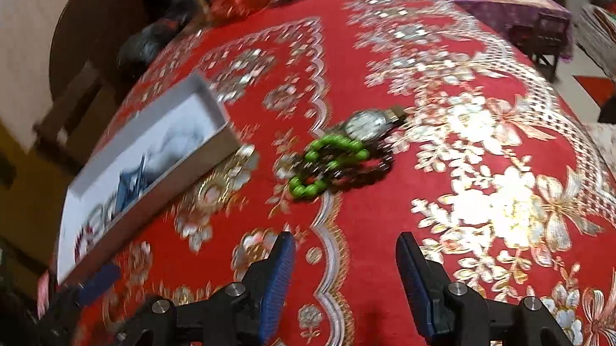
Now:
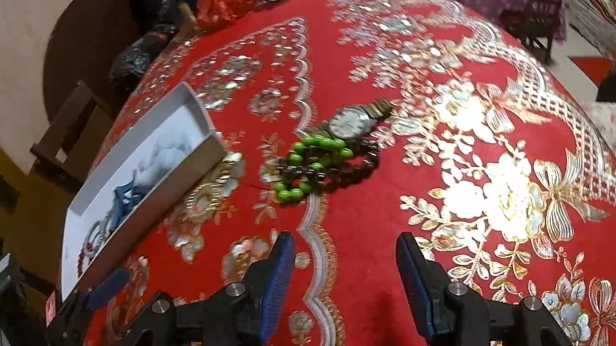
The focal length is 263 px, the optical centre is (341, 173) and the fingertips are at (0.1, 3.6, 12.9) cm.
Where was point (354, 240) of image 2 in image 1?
[366, 238]
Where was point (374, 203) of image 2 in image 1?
[387, 204]
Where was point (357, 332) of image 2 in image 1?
[364, 328]
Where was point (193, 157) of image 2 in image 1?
[205, 147]
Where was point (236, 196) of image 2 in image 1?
[248, 189]
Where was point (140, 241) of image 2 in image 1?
[144, 228]
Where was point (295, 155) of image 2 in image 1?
[311, 153]
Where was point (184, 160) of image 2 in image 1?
[196, 150]
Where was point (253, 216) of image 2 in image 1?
[266, 209]
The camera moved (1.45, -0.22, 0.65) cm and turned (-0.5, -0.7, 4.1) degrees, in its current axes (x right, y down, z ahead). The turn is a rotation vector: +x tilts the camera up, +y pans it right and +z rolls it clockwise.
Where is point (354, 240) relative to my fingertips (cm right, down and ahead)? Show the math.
Match in image 1: (366, 238)
Lens distortion: small
Corrected for the turn = (366, 238) rotated by (0.5, 0.7, -4.1) degrees = (374, 234)
Parallax in x = 374 - 354 = 20 px
Pixels from centre = 374 - 341 = 33 px
Depth = (focal length · move right - pixels from centre · move ahead) / parallax = (263 · 1.45 - 33 · 0.65) / 20 = (381.35 - 21.45) / 20 = 359.9 / 20 = 18.0 cm
Right of the camera ≈ 1.0 cm
Down from the camera ≈ 4.7 cm
From the fingertips = (right, down, depth) - fingertips = (1.0, 4.7, 18.0) - (0.1, 3.6, 12.9) = (0.9, 1.1, 5.1) cm
If I closed now, would that point be between the fingertips? no
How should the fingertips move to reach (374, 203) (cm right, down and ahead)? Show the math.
Match in image 1: (387, 204)
Lens distortion: small
Corrected for the turn = (387, 204) rotated by (0.5, 0.7, -4.1) degrees = (392, 198)
Parallax in x = 392 - 374 = 18 px
Pixels from centre = 392 - 341 = 51 px
Depth = (focal length · move right - pixels from centre · move ahead) / parallax = (263 · 1.45 - 51 · 0.65) / 18 = (381.35 - 33.15) / 18 = 348.2 / 18 = 19.3 cm
Right of the camera = (x - centre x) · depth / focal length = (374 - 341) · 19.3 / 263 = 2.4 cm
Down from the camera = (y - centre y) · depth / focal length = (203 - 173) · 19.3 / 263 = 2.2 cm
From the fingertips = (right, down, depth) - fingertips = (2.4, 2.2, 19.3) - (0.1, 3.6, 12.9) = (2.3, -1.4, 6.4) cm
If I closed now, would that point be between the fingertips? no
